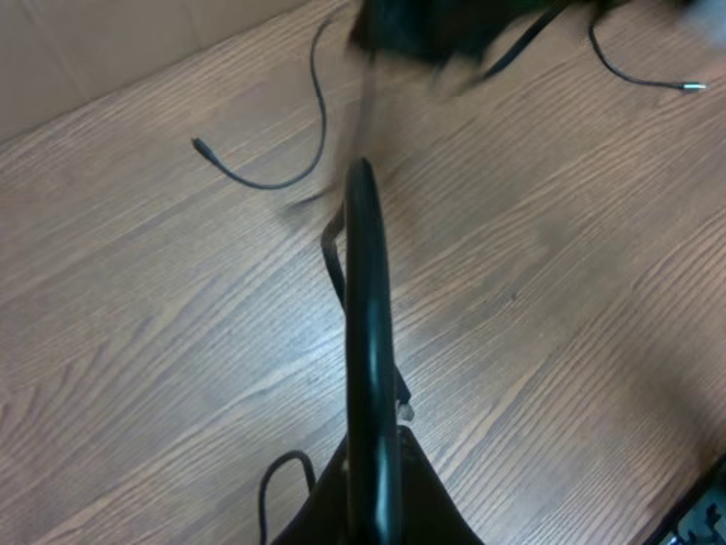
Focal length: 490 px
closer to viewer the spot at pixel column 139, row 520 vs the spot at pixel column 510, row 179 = the spot at pixel column 139, row 520
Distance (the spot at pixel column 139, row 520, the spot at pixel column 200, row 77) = 19 inches
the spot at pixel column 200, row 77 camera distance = 24 inches
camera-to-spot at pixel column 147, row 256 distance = 21 inches
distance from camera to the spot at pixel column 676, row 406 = 21 inches
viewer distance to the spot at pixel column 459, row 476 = 19 inches
